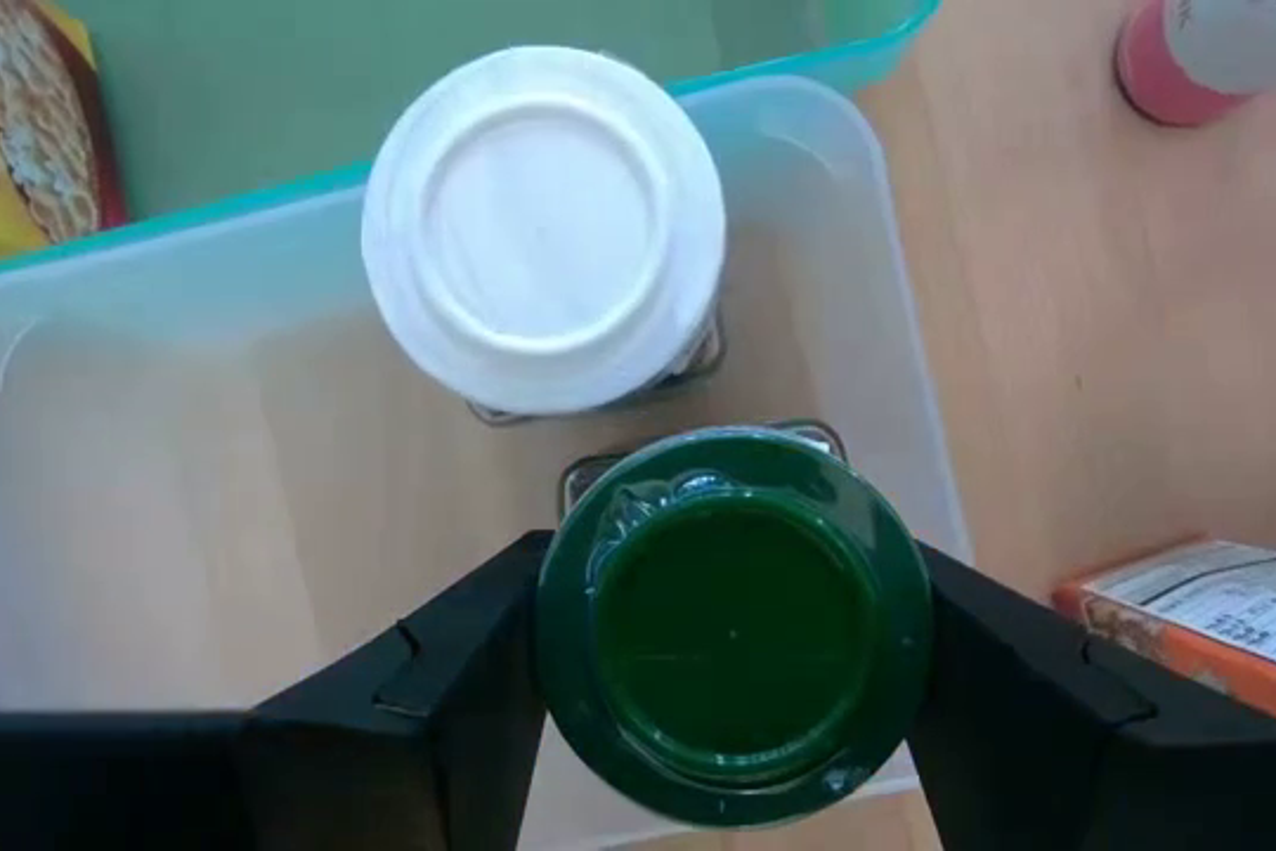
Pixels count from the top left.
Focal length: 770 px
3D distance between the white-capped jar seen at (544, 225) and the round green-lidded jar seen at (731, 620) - 2 in.
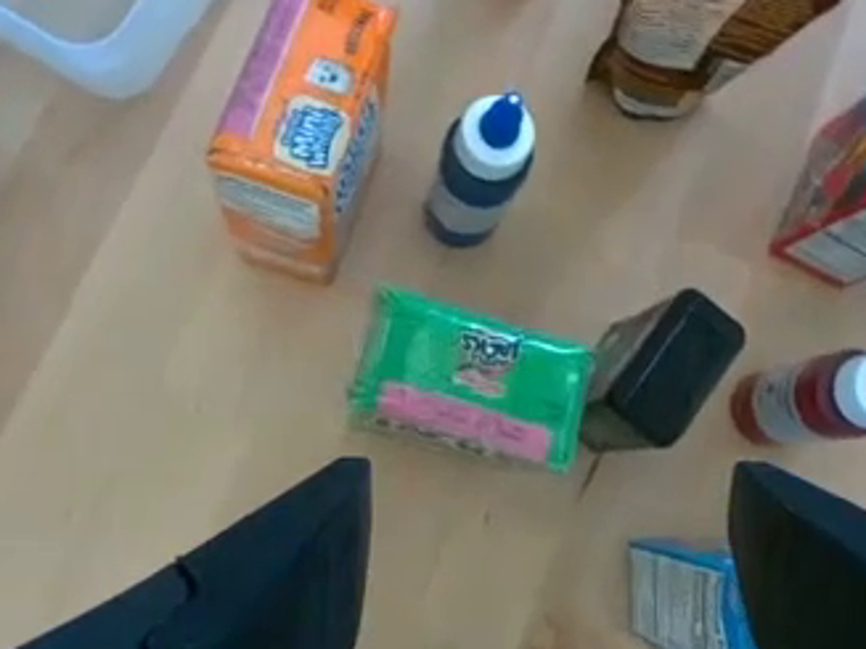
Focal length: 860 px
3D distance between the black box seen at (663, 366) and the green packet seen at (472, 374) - 4 in.
